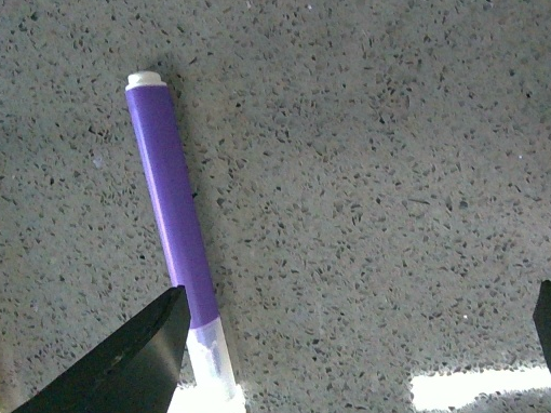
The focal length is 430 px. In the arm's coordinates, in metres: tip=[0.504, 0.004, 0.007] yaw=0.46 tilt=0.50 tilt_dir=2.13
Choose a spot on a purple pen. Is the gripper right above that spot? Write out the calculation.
Purple pen: pixel (173, 217)
Where the gripper would land: (344, 259)
Gap right in the picture: about -0.065 m
Gap up in the picture: about 0.015 m
Picture right, in the arm's axes = (cos(yaw), sin(yaw)) = (cos(0.46), sin(0.46)) = (0.896, 0.444)
Picture up, in the arm's axes = (-sin(yaw), cos(yaw)) = (-0.444, 0.896)
Move = gap right * picture right + gap up * picture up = -0.065 * (0.896, 0.444) + 0.015 * (-0.444, 0.896) = (-0.065, -0.015) m
Goal = tip + move = (0.504, 0.004) + (-0.065, -0.015) = (0.439, -0.011) m
Length of the move = sqrt((-0.065)^2 + (-0.015)^2) = 0.067 m
Lined up (within 0.02 m)? 0.067 >= 0.02, so no
